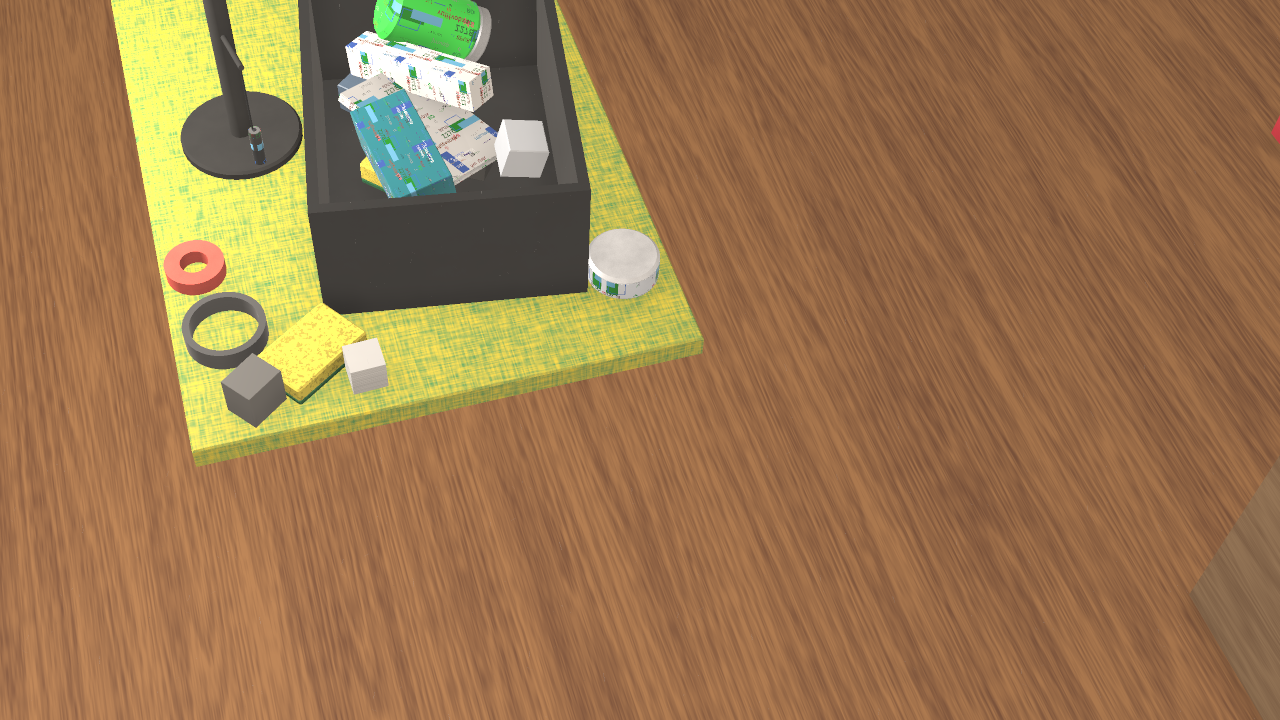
The depth of the box at <401, 148> is 1.74 metres.
Looking through the camera, the spot at <741, 187> is about 3.27 metres away.
The estimated depth of the spot at <553, 240> from the camera is 1.76 metres.
